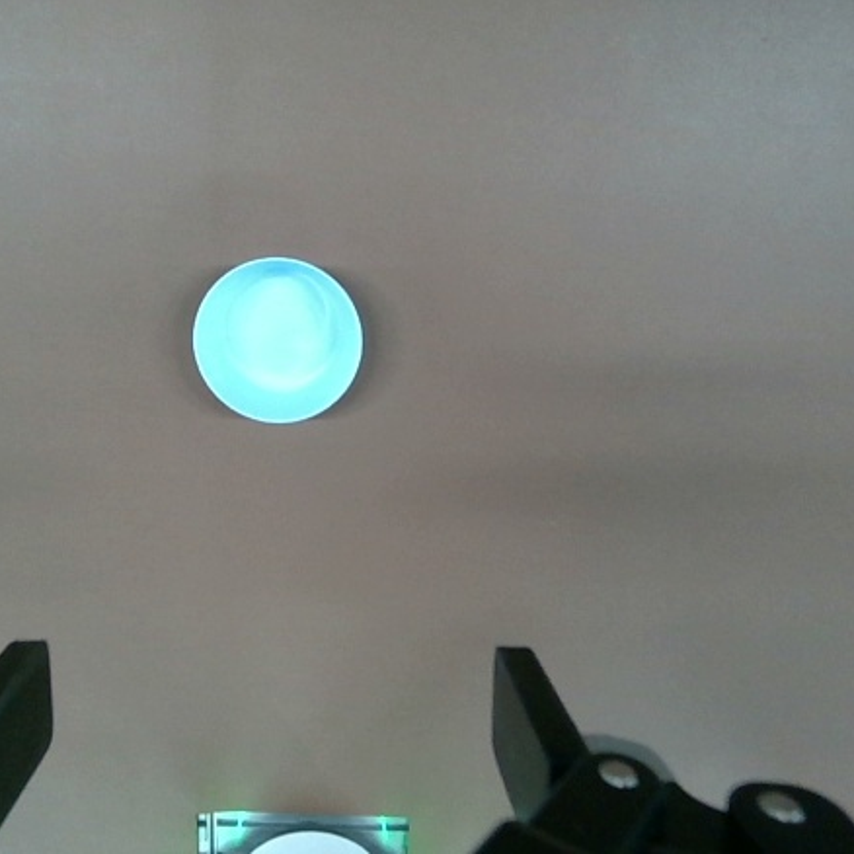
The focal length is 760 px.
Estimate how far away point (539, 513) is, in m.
0.620
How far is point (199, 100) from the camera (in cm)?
53.9
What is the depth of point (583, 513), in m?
0.620
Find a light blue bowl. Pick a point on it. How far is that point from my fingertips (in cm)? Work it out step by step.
Where the fingertips would meet: at (278, 663), depth ~ 16.4 cm
Light blue bowl: at (277, 332), depth ~ 58.1 cm
Forward = object depth - fingertip depth = 58.1 - 16.4 = 41.7 cm
Right of the fingertips ~ -2.8 cm
Down from the fingertips ~ -10.3 cm
Straight-line distance = sqrt(forward**2 + right**2 + down**2) = sqrt(41.7**2 + (-2.8)**2 + (-10.3)**2) = 43.0 cm
